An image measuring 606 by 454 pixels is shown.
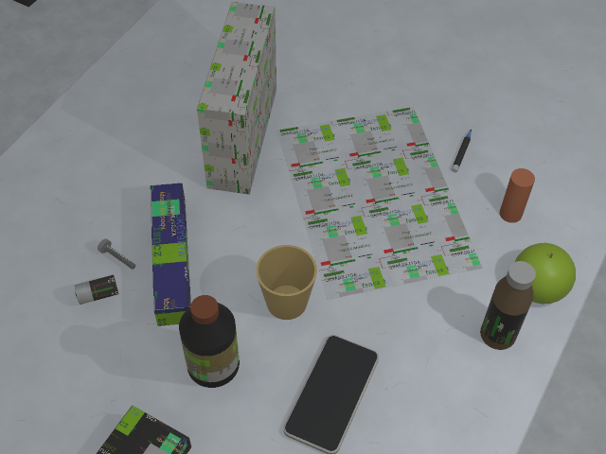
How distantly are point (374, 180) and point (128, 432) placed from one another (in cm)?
49.0

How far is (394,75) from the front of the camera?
53.74 inches

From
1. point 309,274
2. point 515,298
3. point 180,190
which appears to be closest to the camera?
point 515,298

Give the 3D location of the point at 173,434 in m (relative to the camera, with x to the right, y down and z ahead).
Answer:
(-0.144, 0.232, 0.987)

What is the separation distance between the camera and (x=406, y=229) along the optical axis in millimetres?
1193

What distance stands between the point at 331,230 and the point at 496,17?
51.3 centimetres

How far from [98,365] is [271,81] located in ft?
1.560

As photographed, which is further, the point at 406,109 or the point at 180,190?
the point at 406,109

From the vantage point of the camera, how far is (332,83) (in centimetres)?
135.3

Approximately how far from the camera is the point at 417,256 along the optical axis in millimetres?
1167

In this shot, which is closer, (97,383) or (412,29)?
(97,383)

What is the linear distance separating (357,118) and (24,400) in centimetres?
61.1

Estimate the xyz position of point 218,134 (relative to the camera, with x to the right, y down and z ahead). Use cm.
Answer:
(-10.9, -11.8, 113.3)

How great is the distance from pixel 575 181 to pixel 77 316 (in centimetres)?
70.3

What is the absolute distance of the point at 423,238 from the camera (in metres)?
1.184

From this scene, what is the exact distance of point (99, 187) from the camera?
1230mm

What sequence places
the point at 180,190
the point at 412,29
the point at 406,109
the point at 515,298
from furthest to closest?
the point at 412,29, the point at 406,109, the point at 180,190, the point at 515,298

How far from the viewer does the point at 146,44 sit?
1.399 metres

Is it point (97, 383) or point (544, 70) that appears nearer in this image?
point (97, 383)

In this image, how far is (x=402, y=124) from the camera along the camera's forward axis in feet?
4.281

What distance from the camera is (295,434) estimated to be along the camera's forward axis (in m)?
1.011

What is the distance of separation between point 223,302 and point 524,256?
380 millimetres

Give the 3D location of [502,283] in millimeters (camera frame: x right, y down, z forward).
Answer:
(228, 64, 1009)
